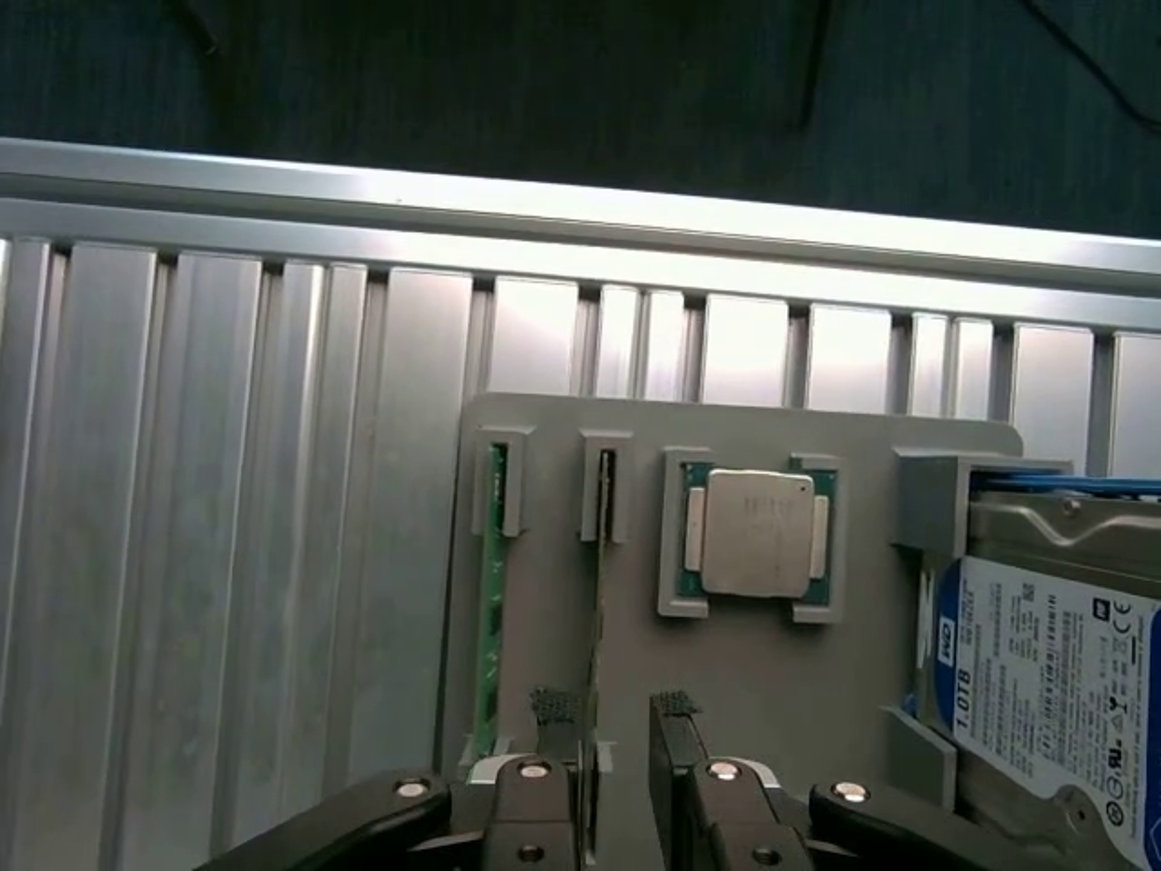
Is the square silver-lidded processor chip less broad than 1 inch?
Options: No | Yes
No

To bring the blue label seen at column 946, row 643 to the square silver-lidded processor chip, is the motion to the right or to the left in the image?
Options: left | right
left

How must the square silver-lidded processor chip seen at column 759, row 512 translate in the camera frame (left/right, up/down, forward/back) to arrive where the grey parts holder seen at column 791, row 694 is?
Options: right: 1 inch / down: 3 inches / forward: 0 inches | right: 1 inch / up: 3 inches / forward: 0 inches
right: 1 inch / down: 3 inches / forward: 0 inches

